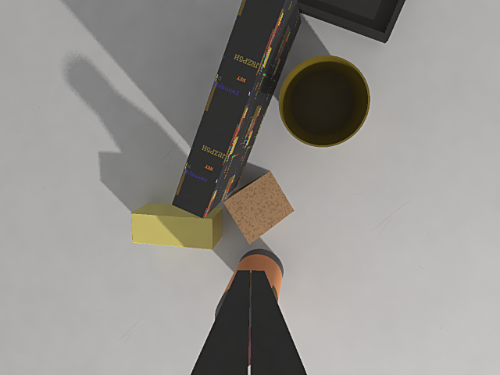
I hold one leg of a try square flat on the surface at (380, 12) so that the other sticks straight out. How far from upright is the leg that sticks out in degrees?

0 deg

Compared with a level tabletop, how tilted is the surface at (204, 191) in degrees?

0 deg

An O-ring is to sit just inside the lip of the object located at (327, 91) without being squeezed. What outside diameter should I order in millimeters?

58 mm

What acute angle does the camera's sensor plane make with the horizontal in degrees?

16 deg

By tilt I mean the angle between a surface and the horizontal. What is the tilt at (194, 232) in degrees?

0 deg

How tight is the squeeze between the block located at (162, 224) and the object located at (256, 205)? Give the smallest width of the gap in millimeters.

17 mm

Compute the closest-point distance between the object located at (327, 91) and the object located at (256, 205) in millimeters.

49 mm

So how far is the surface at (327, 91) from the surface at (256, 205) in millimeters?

122 mm

